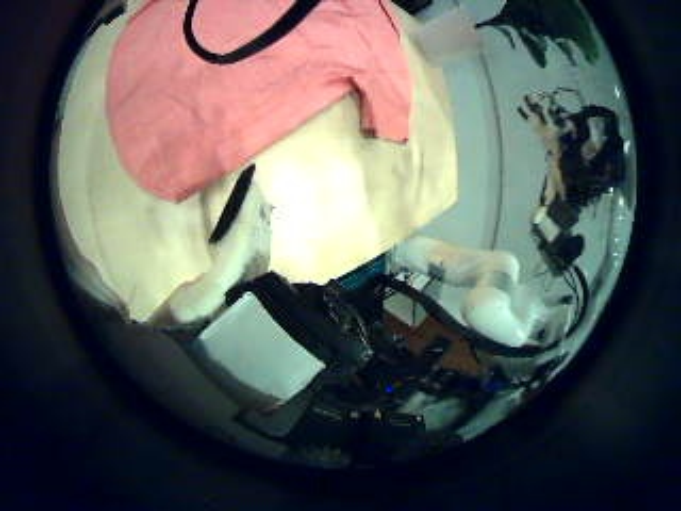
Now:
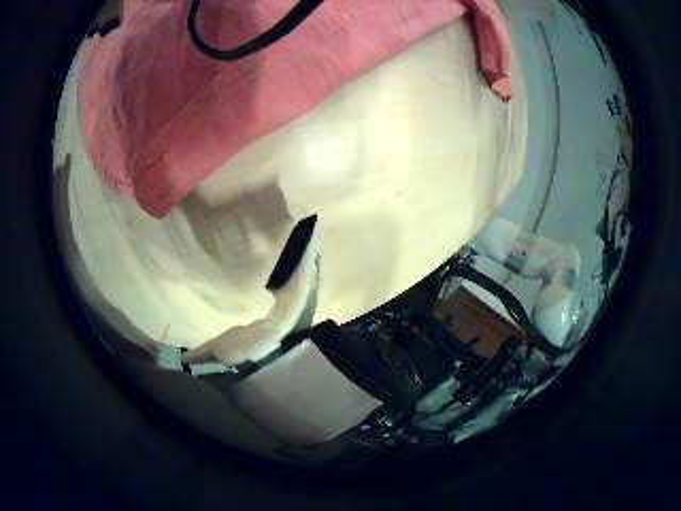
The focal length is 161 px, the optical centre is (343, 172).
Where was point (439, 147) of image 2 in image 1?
[319, 183]
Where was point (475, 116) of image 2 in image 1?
[357, 161]
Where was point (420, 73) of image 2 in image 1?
[301, 144]
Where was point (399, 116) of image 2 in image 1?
[286, 168]
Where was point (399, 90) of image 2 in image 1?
[286, 155]
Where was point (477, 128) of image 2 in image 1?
[361, 169]
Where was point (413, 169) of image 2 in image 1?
[299, 195]
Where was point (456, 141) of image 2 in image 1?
[336, 179]
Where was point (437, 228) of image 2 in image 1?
[332, 237]
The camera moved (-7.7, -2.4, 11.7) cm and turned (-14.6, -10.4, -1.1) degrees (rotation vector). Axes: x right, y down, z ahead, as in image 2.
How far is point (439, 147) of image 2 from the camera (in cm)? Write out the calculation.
Same point in image 1: (319, 183)
Lens distortion: too large to triangulate
Depth ≈ 12.9 cm
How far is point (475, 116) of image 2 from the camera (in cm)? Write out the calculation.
Same point in image 1: (357, 161)
Lens distortion: too large to triangulate
Depth ≈ 14.7 cm
